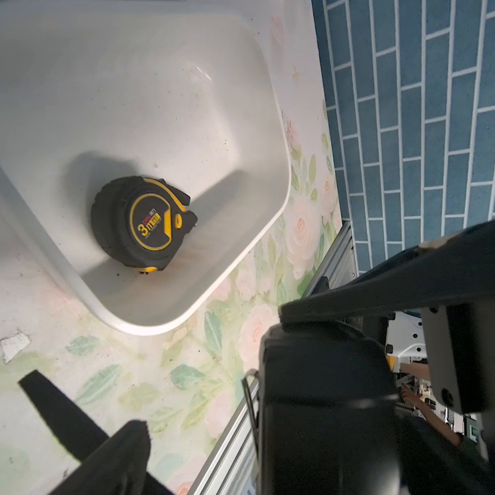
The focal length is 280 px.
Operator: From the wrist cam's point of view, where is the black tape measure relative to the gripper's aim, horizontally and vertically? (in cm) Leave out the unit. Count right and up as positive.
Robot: -9.1, 2.9
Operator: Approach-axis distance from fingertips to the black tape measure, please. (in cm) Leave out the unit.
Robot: 12.0
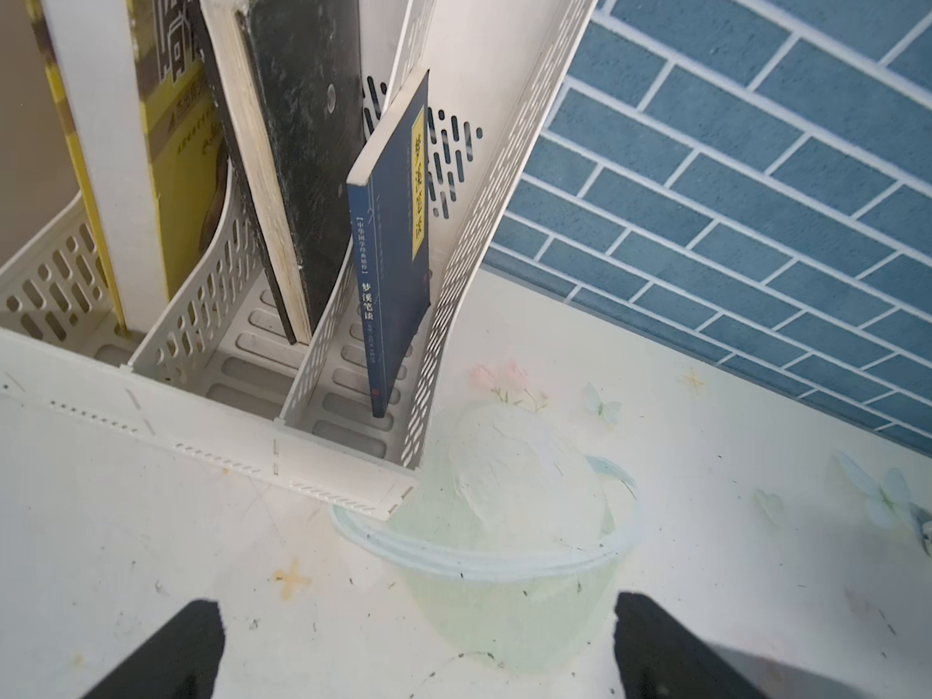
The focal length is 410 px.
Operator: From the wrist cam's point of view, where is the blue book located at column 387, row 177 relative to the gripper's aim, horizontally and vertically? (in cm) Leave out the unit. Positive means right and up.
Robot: -1.5, 7.4
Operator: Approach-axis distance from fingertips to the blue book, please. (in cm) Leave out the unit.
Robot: 16.8
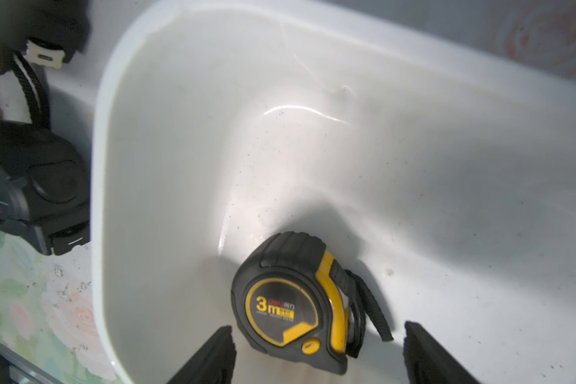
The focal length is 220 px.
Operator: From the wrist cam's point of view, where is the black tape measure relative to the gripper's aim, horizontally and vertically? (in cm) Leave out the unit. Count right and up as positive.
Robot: -0.5, 0.0
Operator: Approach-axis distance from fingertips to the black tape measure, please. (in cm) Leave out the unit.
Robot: 1.3
